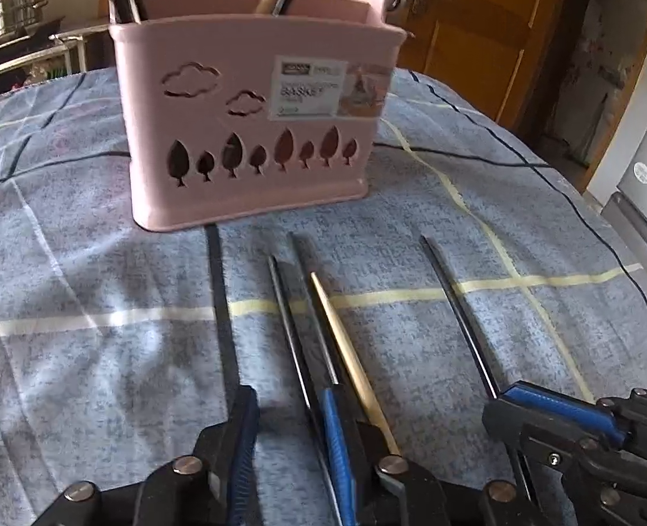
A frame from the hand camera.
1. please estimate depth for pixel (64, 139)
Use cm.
~23.8 cm
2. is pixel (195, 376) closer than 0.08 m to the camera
nope
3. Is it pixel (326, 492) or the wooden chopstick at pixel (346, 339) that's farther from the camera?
the wooden chopstick at pixel (346, 339)
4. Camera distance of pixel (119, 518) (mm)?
~54 mm
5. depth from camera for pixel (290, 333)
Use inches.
~5.7 in
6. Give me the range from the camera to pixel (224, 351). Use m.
~0.135 m
